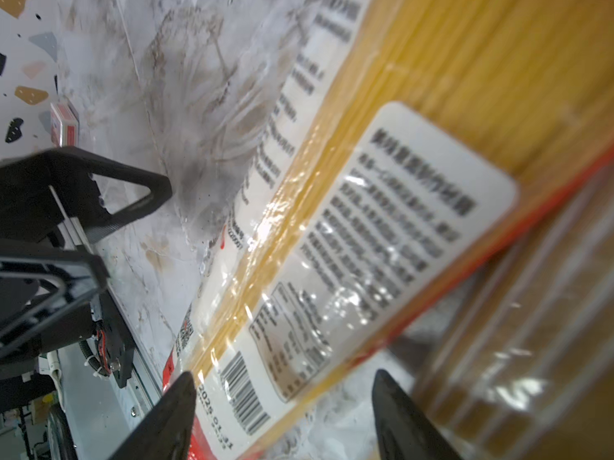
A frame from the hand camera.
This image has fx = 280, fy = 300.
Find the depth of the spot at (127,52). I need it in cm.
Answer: 22.6 cm
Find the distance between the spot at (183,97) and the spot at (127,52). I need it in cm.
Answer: 10.6 cm
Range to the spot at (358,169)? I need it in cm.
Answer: 7.7 cm
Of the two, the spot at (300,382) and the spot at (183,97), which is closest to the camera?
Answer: the spot at (300,382)
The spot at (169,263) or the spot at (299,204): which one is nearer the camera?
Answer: the spot at (299,204)
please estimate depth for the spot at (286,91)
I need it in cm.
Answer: 9.3 cm
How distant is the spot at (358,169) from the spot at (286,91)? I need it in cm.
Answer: 3.9 cm
